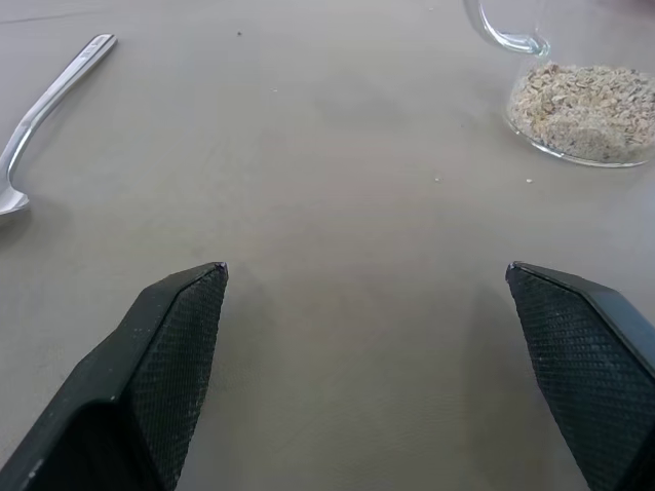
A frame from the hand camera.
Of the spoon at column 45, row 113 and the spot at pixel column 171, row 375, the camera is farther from the spoon at column 45, row 113.
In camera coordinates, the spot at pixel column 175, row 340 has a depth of 7.0 cm.
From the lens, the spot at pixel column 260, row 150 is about 14.9 cm away.
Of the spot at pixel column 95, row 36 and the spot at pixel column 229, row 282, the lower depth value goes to the spot at pixel column 229, row 282.
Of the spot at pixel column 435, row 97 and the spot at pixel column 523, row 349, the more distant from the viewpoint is the spot at pixel column 435, row 97.
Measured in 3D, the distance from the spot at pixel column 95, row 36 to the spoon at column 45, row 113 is 7.2 cm.
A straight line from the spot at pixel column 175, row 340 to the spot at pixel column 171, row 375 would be 0.6 cm long.
